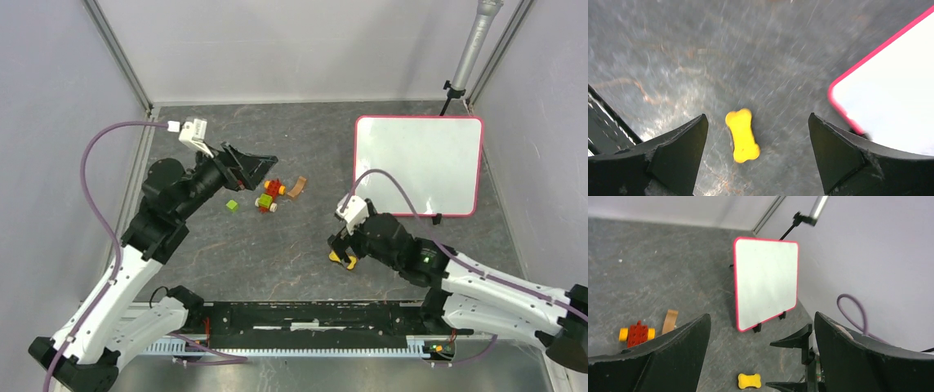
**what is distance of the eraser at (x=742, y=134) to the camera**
9.7 inches.

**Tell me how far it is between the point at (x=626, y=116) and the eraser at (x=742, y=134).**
6.7 inches.

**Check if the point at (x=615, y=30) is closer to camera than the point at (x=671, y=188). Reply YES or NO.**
NO.

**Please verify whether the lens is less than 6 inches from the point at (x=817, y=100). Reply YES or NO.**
NO.

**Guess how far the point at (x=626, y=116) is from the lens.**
10.0 inches.

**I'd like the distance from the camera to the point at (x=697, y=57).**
10.8 inches.

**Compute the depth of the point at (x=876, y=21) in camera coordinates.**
12.5 inches.

